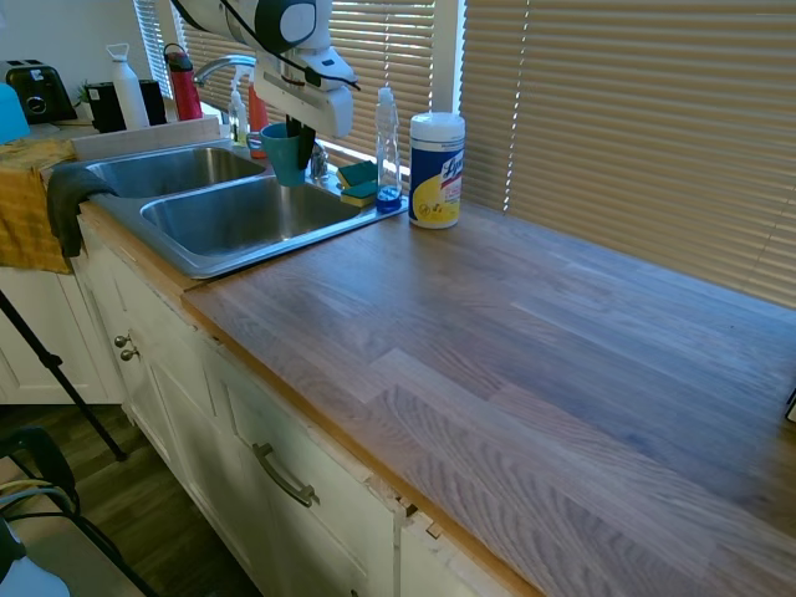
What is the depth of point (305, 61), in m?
0.71
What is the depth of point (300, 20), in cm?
63.6
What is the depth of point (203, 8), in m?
0.63
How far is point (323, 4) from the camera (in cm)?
68.1
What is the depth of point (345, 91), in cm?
74.8
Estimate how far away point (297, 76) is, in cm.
73.2
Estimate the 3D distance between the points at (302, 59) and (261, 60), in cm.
12.0
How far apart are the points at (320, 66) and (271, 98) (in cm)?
14.5
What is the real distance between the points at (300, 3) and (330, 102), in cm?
14.1
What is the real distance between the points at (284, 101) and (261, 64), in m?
0.07
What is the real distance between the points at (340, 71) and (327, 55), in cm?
3.5
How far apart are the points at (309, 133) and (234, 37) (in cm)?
20.5
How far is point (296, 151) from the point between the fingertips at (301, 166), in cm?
3.5
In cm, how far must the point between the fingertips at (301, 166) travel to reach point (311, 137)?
6.7
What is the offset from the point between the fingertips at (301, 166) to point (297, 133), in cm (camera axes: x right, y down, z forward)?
0.4, -4.0, -5.5
